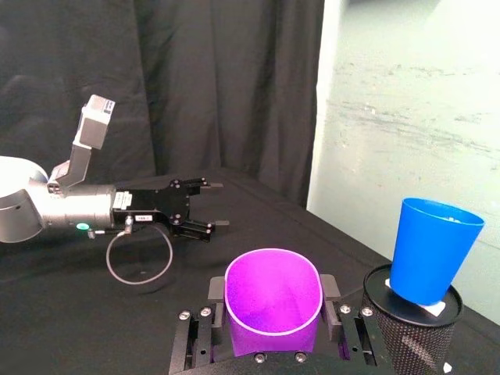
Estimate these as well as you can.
> Give me the longest visible dimension of the blue cup at [438, 232]. (in inches)
That's around 3.7 inches.
